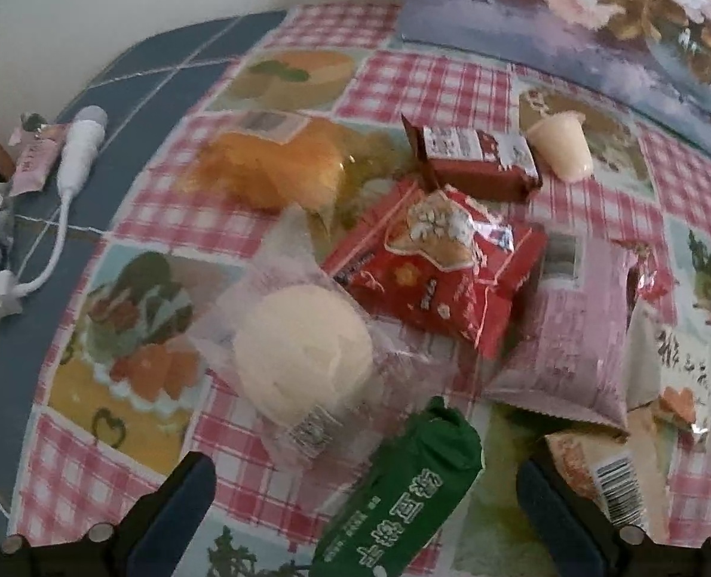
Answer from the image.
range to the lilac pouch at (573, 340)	12 centimetres
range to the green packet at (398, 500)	10 centimetres
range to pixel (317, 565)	9 centimetres
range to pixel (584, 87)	27 centimetres
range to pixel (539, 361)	13 centimetres
